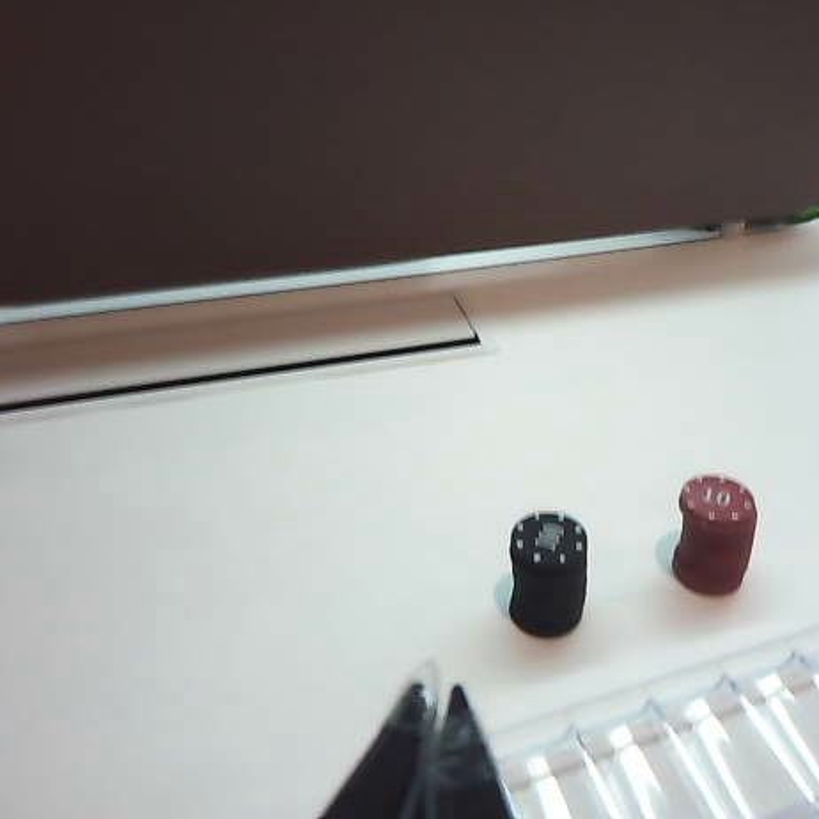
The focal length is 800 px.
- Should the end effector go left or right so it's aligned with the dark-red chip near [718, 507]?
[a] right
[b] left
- a
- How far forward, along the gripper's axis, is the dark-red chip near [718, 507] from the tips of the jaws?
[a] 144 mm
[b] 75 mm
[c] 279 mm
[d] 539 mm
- c
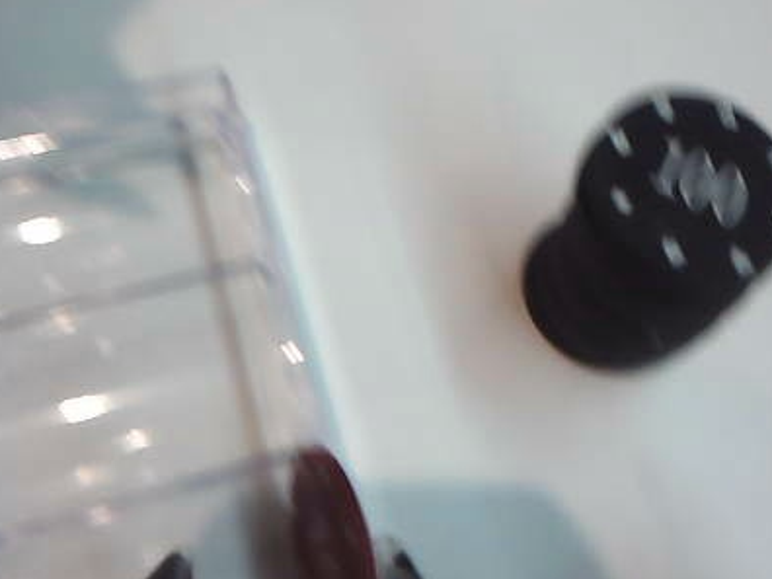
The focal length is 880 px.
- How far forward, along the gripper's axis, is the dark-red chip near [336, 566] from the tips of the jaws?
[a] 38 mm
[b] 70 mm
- a
